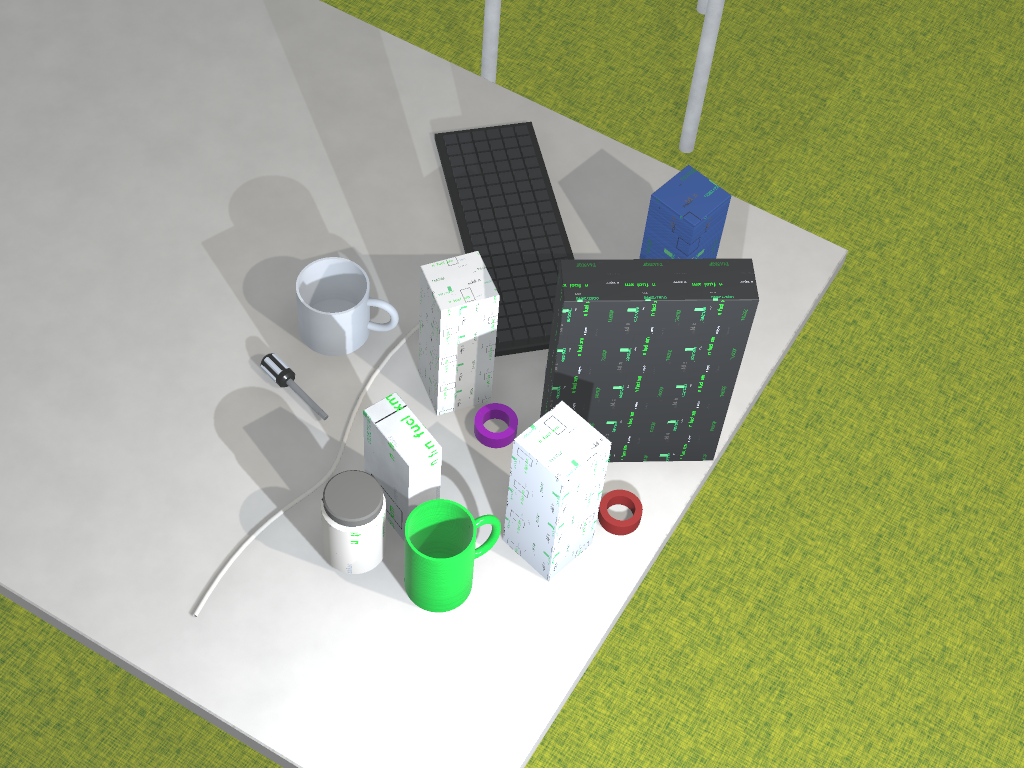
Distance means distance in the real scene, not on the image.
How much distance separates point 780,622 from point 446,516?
0.977 meters

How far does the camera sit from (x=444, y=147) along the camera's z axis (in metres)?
2.214

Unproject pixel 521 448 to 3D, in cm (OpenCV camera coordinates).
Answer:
(1.0, 6.5, 173.0)

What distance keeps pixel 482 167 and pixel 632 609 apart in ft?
2.613

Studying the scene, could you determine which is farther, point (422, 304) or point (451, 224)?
point (451, 224)

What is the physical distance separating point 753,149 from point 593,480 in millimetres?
1575

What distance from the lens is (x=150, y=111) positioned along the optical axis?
2.239m

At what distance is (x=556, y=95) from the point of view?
128.07 inches

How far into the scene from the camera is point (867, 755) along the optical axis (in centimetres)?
251.7

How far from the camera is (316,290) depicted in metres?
2.049

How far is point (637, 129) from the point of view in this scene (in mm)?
3214

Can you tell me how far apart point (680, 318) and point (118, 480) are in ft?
2.165

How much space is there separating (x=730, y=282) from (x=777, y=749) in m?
1.021

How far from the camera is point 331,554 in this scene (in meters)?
1.842

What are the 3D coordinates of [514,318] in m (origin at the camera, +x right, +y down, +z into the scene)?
(0.003, -0.079, 2.057)

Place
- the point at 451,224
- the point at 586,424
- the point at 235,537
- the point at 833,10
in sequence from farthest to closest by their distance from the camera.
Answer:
the point at 833,10 > the point at 451,224 > the point at 235,537 > the point at 586,424

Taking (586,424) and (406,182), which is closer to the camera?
(586,424)

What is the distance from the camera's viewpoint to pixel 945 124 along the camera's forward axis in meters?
3.268

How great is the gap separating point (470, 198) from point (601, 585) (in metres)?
0.560

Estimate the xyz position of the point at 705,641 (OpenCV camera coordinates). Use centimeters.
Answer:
(29.5, 39.3, 260.9)

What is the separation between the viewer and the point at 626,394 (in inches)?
73.01

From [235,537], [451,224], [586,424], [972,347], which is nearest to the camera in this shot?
[586,424]

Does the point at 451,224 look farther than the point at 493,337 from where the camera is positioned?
Yes
